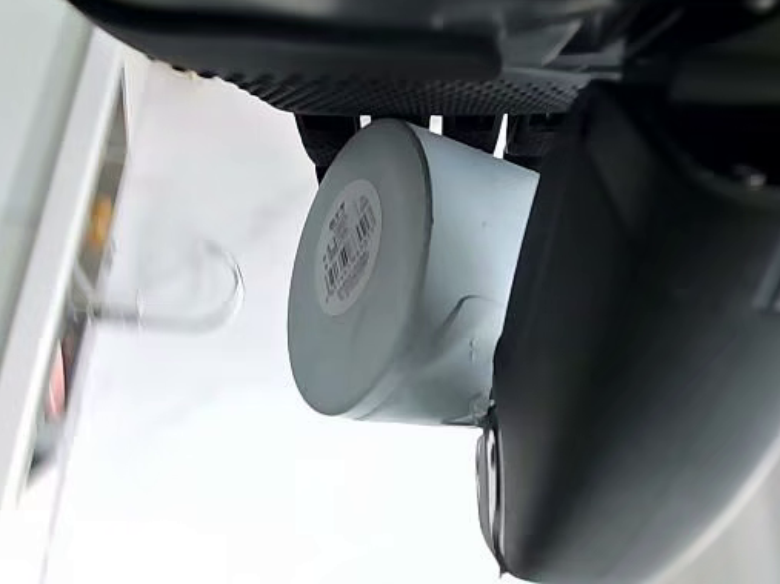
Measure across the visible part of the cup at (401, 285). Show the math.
Real size ≈ 6.3 cm
Edges: (372, 420), (435, 135)
Size in pixels = √((435 − 372)² + (420 − 135)²) = 292 px
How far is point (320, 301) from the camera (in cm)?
11.7
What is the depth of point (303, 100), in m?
0.087
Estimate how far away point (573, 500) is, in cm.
6.3
